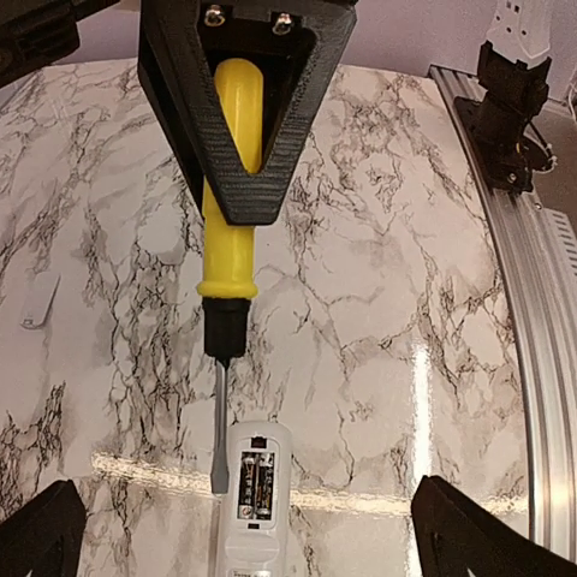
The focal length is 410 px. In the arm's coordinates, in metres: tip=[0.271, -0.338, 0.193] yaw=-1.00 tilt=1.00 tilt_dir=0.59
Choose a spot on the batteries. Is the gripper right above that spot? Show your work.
Batteries: at (257, 481)
Going straight down, the gripper lands at: (256, 523)
Gap right in the picture: about 0.001 m
Gap up in the picture: about 0.029 m
Picture right, in the arm's axes = (cos(yaw), sin(yaw)) = (cos(-1.00), sin(-1.00)) = (0.540, -0.841)
Picture up, in the arm's axes = (-sin(yaw), cos(yaw)) = (0.841, 0.540)
Move = gap right * picture right + gap up * picture up = 0.001 * (0.540, -0.841) + 0.029 * (0.841, 0.540) = (0.025, 0.015) m
New position = tip + move = (0.271, -0.338) + (0.025, 0.015) = (0.296, -0.323) m
Distance to move = sqrt(0.025^2 + 0.015^2) = 0.029 m
Lined up (within 0.02 m)? 0.029 >= 0.02, so no
